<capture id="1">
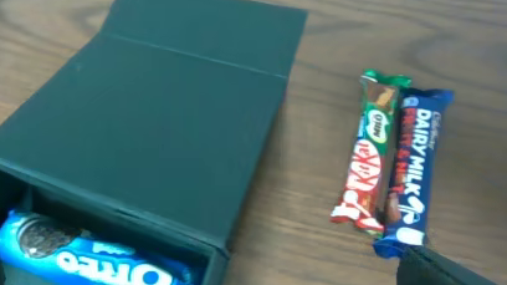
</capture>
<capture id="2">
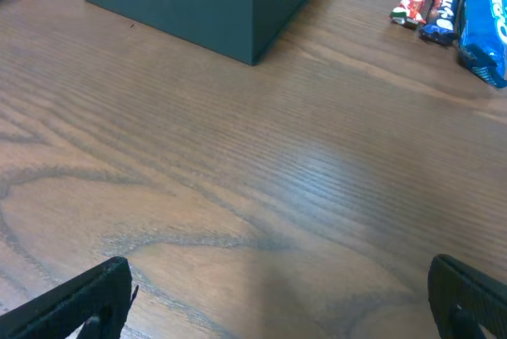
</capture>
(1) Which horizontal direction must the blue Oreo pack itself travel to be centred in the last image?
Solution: left
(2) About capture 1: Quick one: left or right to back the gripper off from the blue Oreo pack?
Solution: right
